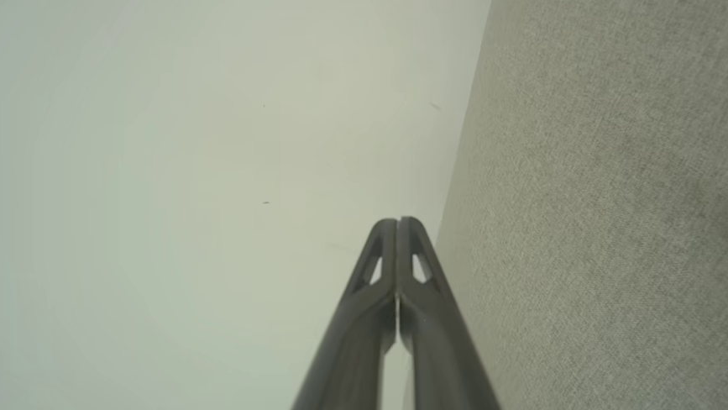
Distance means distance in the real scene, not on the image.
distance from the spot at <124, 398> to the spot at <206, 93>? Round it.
Approximately 60 centimeters

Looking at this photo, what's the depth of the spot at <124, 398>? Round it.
Approximately 81 centimeters

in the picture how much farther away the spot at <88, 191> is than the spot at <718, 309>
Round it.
Approximately 51 centimeters

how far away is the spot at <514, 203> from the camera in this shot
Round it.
Approximately 29 centimeters

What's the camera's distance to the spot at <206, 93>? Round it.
Approximately 61 centimeters

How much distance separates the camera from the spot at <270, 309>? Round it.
Approximately 74 centimeters

